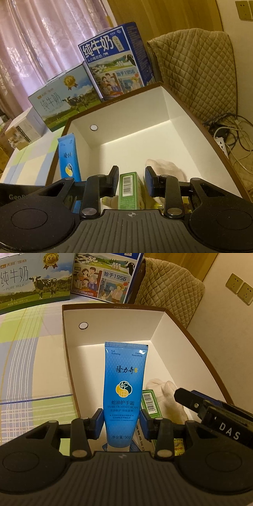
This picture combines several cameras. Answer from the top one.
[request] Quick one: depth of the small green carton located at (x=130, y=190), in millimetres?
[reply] 205 millimetres
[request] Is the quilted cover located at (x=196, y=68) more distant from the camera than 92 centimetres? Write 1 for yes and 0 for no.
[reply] 0
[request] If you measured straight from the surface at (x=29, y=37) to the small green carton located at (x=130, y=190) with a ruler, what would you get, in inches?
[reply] 66.2 inches
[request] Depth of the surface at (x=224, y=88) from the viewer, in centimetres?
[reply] 58.9 centimetres
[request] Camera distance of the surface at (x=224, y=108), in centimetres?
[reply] 65.0 centimetres
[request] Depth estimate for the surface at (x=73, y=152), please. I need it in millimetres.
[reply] 187 millimetres
